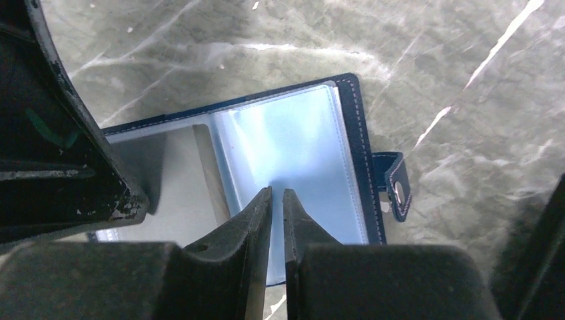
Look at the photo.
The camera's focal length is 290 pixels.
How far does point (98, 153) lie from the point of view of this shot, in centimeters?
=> 10.7 centimeters
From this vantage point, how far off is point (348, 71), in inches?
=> 5.9 inches
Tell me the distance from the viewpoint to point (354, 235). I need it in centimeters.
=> 15.4 centimeters
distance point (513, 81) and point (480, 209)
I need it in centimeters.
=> 6.9 centimeters
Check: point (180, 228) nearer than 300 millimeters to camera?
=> yep
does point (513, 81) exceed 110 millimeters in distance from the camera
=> yep
